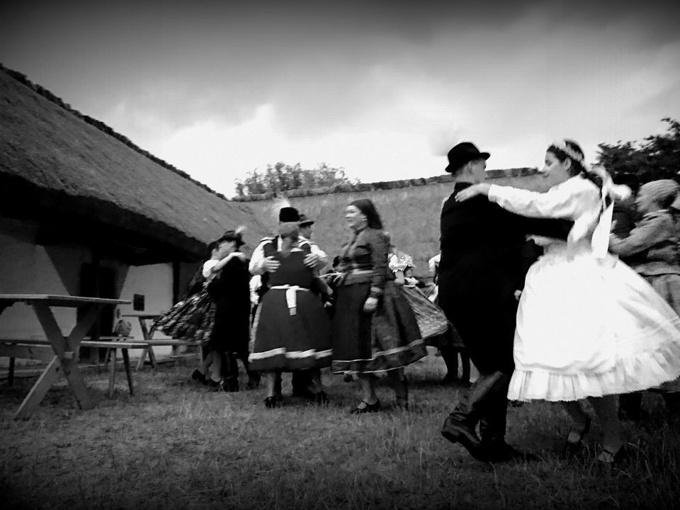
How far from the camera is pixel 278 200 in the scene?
4.67 metres

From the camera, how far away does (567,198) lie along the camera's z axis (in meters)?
2.20

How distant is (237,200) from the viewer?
58.4 feet

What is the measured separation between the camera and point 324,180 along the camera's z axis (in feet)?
135

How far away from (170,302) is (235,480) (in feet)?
32.6

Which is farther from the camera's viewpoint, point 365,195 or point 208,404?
point 365,195

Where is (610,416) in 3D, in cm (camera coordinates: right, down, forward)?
(127, 76, 218)

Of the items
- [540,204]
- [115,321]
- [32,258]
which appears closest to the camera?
[540,204]

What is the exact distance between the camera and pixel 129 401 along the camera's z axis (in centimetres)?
444

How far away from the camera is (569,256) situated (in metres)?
2.31

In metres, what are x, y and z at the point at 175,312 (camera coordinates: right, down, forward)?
(-1.98, 0.70, 5.85)

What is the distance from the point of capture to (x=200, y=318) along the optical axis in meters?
5.77

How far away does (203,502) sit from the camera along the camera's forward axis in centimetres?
196

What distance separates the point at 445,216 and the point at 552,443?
4.72 feet

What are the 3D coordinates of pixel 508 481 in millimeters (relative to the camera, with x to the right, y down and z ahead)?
(749, 1003, 2074)

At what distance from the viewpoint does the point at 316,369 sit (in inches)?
188

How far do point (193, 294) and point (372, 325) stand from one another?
303 centimetres

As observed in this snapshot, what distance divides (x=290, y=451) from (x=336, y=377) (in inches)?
154

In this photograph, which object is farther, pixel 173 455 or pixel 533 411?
pixel 533 411

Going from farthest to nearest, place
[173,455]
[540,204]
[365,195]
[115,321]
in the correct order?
[365,195] > [115,321] > [173,455] > [540,204]

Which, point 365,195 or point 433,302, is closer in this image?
point 433,302

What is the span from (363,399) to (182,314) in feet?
8.66

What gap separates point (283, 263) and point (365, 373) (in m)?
1.25
